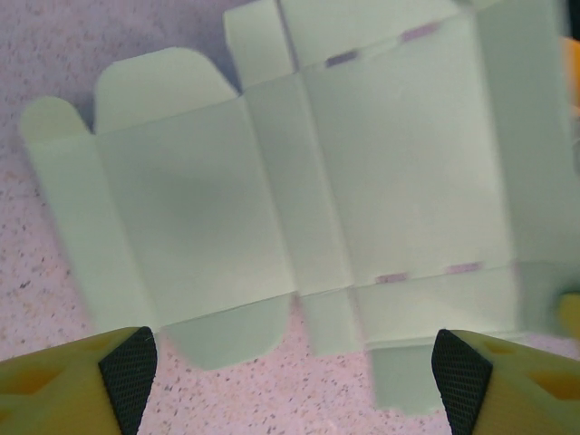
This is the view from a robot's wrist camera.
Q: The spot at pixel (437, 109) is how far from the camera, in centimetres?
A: approx. 20.5 cm
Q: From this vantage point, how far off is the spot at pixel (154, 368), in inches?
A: approx. 3.6 in
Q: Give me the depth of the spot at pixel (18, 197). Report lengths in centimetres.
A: approx. 24.5 cm
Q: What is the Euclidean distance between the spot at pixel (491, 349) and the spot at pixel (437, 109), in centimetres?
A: approx. 16.4 cm
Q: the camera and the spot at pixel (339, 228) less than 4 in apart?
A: no
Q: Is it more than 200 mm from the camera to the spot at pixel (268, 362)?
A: yes
